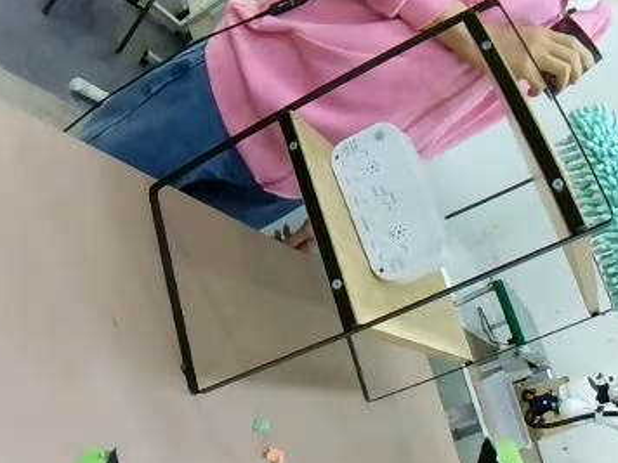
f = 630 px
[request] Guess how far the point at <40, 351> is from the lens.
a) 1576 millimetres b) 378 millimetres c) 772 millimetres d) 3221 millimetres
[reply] b) 378 millimetres
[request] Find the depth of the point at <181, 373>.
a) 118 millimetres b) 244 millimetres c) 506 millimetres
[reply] c) 506 millimetres
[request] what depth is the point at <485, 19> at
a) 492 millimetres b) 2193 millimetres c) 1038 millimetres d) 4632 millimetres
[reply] a) 492 millimetres
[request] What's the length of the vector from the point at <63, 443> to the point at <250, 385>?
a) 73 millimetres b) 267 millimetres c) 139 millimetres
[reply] b) 267 millimetres
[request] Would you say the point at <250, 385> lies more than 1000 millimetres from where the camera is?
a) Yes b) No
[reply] b) No
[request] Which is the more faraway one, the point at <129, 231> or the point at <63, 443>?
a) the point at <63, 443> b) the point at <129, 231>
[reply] b) the point at <129, 231>
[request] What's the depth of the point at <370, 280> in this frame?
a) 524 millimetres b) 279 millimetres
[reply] a) 524 millimetres
